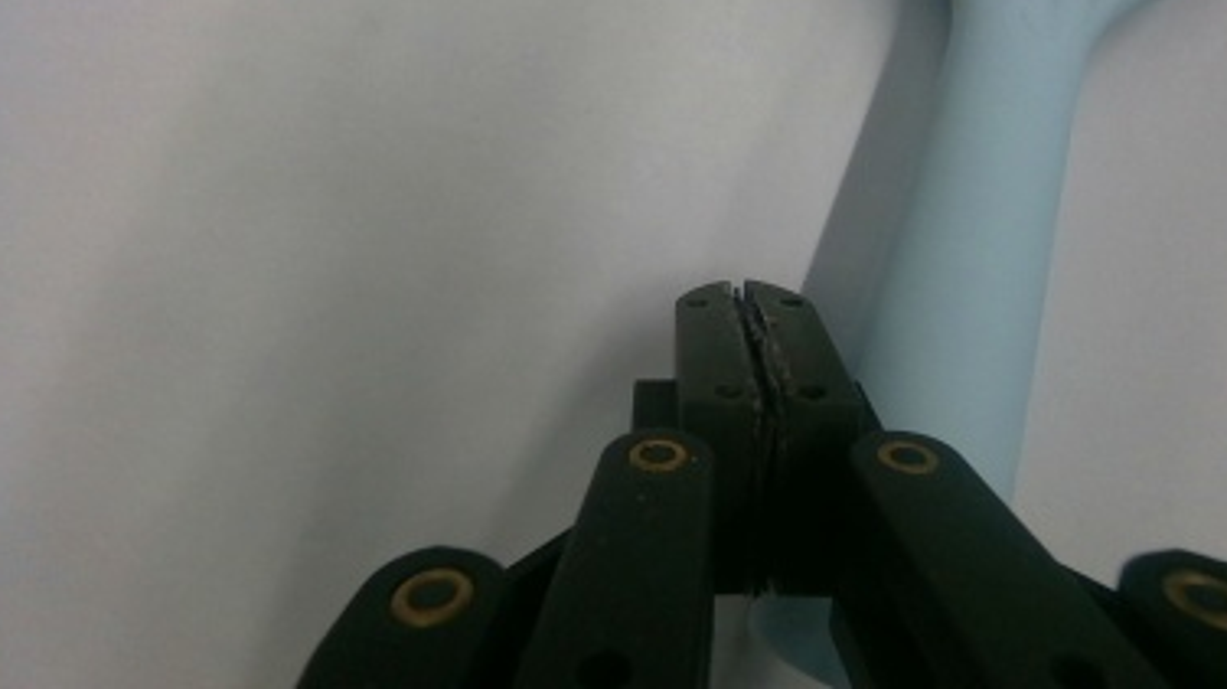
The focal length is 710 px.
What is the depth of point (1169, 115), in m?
0.126
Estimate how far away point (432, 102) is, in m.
0.119
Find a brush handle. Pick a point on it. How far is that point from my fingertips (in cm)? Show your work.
Where the fingertips would meet: at (735, 344), depth: about 11.4 cm
Brush handle: at (957, 331), depth: about 10.6 cm
Ahead = object depth - fingertip depth = 10.6 - 11.4 = -0.8 cm
Right of the fingertips: about 3.3 cm
Down from the fingertips: about -0.2 cm
Distance = sqrt(ahead^2 + right^2 + down^2) = sqrt((-0.8)^2 + 3.3^2 + (-0.2)^2) = 3.4 cm
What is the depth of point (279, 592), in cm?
10.9
